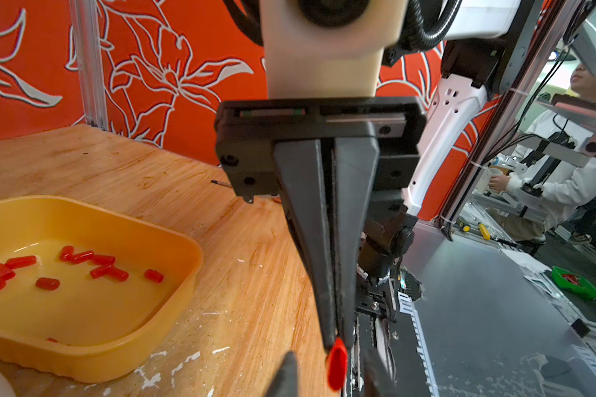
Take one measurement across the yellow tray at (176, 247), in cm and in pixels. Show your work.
Actual size ≈ 19.2 cm
Edge pixels: (42, 371), (86, 203)
Size in the image = √((86 - 42)² + (371 - 203)²) = 174 px
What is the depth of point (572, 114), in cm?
53.7
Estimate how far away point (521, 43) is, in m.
0.325
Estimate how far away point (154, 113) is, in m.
0.723
